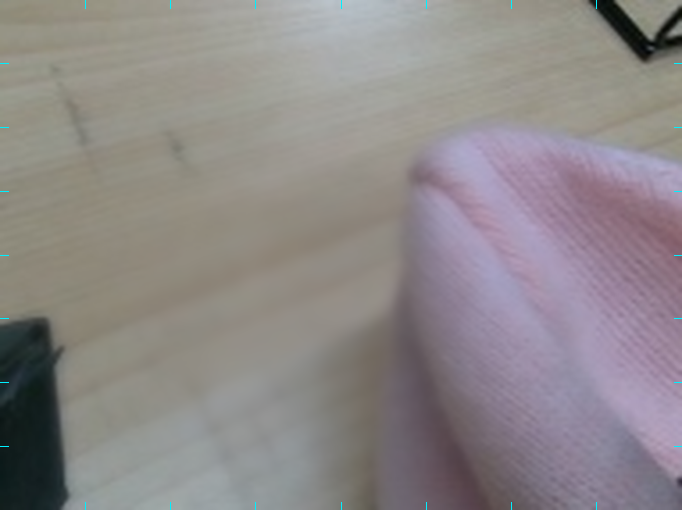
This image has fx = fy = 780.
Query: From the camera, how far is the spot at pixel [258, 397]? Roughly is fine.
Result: The camera's distance to the spot at pixel [258, 397] comes out to 160 mm.
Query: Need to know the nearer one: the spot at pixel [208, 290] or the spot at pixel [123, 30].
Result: Out of the spot at pixel [208, 290] and the spot at pixel [123, 30], closest to the camera is the spot at pixel [208, 290].
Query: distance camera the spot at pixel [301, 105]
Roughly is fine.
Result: From the lens, the spot at pixel [301, 105] is about 208 mm away.
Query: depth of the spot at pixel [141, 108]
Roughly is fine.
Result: The range from the camera to the spot at pixel [141, 108] is 198 mm.
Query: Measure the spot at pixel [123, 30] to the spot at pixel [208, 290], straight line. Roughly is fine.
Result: The spot at pixel [208, 290] lies at a distance from the spot at pixel [123, 30] of about 86 mm.
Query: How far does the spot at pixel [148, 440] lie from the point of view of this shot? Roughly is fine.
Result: The distance from the camera to the spot at pixel [148, 440] is 151 mm.
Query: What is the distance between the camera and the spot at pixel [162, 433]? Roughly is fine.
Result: The picture puts the spot at pixel [162, 433] at a depth of 152 mm.
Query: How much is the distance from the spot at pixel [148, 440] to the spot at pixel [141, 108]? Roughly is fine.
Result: A straight line from the spot at pixel [148, 440] to the spot at pixel [141, 108] would be 89 mm long.
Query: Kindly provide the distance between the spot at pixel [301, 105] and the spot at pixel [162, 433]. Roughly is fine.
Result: Measured point to point, the spot at pixel [301, 105] and the spot at pixel [162, 433] are 97 mm apart.
